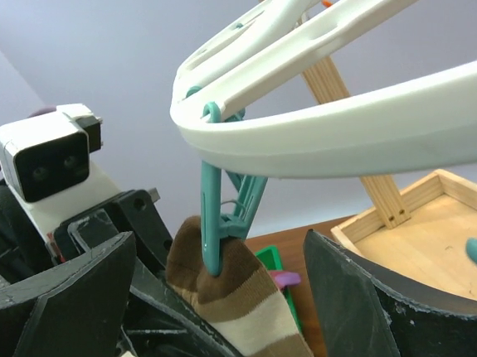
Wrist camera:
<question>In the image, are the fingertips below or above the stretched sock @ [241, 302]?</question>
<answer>above</answer>
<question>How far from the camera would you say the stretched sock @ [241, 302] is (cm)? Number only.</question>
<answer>14.9</answer>
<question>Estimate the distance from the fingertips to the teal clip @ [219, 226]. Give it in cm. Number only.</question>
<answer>1.2</answer>
